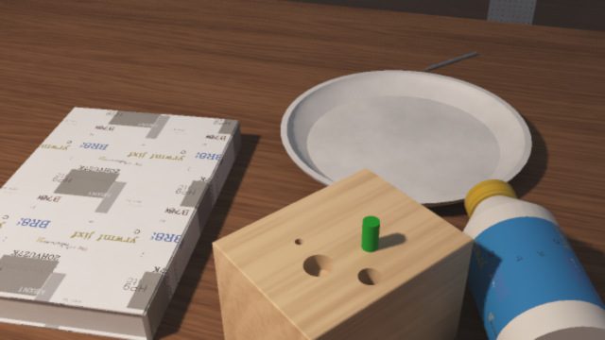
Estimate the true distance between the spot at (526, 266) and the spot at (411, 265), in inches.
2.4
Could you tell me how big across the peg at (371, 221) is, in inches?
0.3
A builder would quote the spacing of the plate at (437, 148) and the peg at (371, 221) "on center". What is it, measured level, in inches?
7.5
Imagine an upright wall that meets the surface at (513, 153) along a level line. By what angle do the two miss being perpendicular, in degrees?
40
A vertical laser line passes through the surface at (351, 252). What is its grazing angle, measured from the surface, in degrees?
90
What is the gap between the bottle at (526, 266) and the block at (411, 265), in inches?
0.3
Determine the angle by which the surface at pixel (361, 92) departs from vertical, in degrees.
55
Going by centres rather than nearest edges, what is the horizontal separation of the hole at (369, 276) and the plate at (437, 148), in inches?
8.2
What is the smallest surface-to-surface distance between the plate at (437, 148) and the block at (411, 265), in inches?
1.5
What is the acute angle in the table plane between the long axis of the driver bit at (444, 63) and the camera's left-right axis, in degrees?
31
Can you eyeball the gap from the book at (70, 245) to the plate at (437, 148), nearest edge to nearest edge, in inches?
1.2
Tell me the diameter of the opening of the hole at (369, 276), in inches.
0.4
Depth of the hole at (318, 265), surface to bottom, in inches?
0.4
